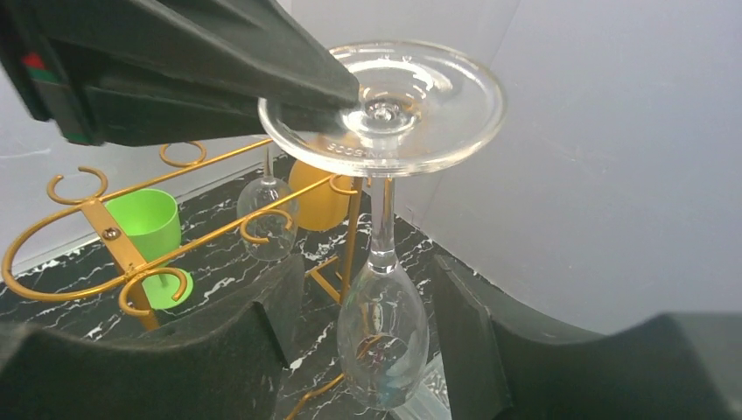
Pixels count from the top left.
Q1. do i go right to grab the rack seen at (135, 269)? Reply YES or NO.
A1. NO

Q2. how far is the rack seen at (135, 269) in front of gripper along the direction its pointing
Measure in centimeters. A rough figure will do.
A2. 4cm

